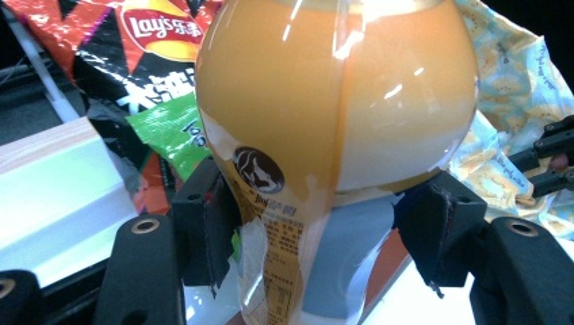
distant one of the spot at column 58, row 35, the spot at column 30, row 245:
spot at column 30, row 245
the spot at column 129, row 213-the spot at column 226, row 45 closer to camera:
spot at column 226, row 45
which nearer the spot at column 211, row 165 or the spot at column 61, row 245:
spot at column 211, row 165
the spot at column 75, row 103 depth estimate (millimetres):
1410
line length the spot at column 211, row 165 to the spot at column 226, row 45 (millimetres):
39
